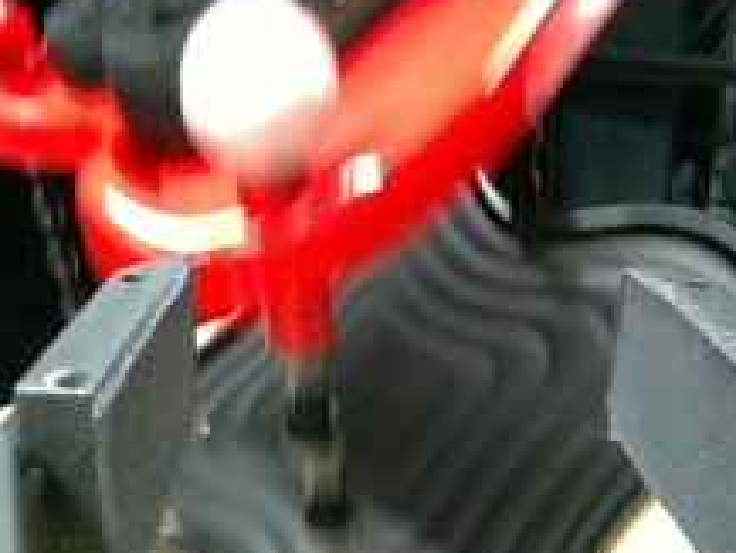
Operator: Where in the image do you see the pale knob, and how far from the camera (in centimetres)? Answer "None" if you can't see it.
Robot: column 262, row 66, 13.4 centimetres
